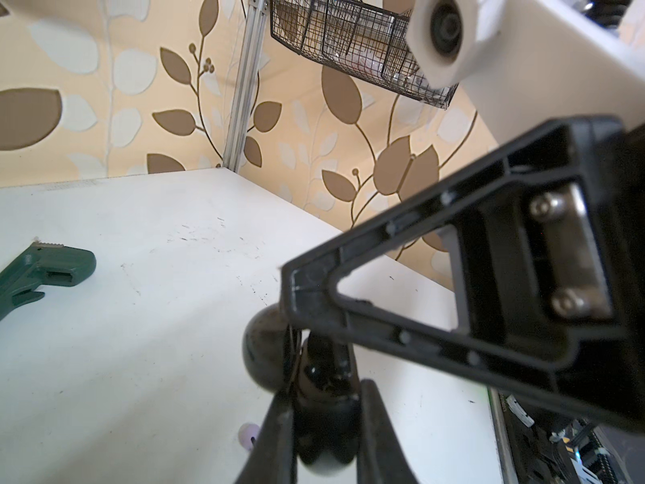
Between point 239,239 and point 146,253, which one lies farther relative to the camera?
point 239,239

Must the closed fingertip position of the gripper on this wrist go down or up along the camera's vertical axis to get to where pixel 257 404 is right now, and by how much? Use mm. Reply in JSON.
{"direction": "down", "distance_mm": 91}

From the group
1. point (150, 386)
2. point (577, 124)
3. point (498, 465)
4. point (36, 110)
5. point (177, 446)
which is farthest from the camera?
point (36, 110)

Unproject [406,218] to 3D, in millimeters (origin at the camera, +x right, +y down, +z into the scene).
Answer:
(22, -6, 70)

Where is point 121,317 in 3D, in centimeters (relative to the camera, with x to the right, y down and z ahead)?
(-20.6, 7.2, 28.2)

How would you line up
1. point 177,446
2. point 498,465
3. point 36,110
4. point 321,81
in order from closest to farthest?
point 177,446
point 498,465
point 36,110
point 321,81

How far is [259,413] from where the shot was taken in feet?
0.813

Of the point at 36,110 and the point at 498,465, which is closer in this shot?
the point at 498,465

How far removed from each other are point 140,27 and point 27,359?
508 millimetres

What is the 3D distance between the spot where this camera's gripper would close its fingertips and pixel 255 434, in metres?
0.173

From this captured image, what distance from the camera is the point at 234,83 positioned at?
27.72 inches

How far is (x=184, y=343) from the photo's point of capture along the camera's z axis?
0.917 ft

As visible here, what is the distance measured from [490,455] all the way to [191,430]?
0.306 m

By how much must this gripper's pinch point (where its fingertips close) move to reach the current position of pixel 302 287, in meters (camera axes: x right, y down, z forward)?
(-0.006, -0.040, -0.026)

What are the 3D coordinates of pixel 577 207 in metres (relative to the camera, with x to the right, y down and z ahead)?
(0.057, -0.007, 0.059)

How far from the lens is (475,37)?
88mm

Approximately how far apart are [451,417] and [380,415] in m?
0.311

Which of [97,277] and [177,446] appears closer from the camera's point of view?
[177,446]

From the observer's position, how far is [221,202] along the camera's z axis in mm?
572

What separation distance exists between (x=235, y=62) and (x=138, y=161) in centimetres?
33.0

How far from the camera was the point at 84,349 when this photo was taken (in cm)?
24.3

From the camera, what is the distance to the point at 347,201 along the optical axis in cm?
71.4

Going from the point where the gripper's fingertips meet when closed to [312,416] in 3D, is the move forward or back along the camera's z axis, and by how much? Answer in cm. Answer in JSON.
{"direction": "back", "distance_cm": 1.8}

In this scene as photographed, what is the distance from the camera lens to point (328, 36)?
0.574 metres

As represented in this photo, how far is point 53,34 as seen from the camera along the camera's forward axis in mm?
388

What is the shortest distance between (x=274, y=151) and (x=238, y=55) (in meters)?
0.227

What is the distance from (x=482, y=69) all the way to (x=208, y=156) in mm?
741
